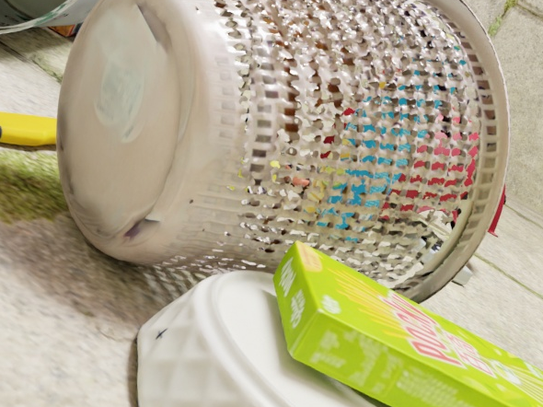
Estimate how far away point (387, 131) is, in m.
0.747
